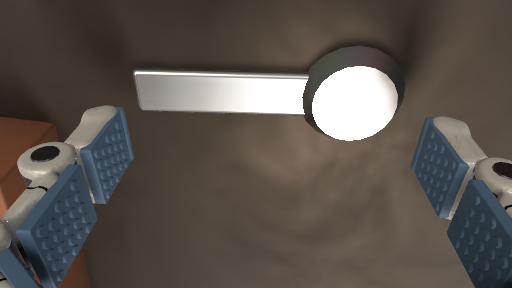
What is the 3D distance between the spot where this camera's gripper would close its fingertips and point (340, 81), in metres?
0.04

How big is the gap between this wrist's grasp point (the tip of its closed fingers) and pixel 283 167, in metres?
0.05

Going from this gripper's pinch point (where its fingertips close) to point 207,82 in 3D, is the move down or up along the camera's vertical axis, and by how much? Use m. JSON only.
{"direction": "up", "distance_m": 0.023}

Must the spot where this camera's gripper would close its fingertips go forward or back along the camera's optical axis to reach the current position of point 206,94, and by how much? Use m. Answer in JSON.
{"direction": "forward", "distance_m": 0.019}

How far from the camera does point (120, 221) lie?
0.21m

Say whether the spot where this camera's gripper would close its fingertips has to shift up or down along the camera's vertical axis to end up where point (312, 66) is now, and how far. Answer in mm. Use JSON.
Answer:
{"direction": "up", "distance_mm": 28}

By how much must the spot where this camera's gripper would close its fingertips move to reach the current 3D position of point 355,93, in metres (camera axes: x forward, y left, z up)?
(0.008, -0.033, 0.017)

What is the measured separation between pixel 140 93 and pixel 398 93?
0.11 metres

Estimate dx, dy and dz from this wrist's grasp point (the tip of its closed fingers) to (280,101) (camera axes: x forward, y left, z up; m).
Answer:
(0.019, -0.004, 0.015)

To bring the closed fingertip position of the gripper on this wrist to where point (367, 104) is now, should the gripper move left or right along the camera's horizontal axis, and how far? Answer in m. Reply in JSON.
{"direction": "right", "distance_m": 0.039}

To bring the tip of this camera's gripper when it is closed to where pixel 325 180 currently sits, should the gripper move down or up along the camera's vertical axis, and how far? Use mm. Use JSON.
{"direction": "down", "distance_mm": 21}

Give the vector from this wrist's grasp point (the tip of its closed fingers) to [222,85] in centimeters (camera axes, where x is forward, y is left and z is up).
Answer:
(1.6, 2.0, 2.1)

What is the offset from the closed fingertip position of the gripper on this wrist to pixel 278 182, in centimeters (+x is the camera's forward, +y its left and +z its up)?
(5.1, -0.6, -2.2)

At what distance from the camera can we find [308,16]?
0.470 ft

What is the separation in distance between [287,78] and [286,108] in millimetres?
14

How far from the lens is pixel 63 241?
0.10 meters

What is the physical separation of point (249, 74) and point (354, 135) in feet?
0.17

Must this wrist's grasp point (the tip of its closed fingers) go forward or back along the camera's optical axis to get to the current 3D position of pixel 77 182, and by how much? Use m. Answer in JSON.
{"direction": "back", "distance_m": 0.036}

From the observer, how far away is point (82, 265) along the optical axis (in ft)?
0.75

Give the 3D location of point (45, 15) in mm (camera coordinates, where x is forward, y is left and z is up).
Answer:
(148, 83, 51)
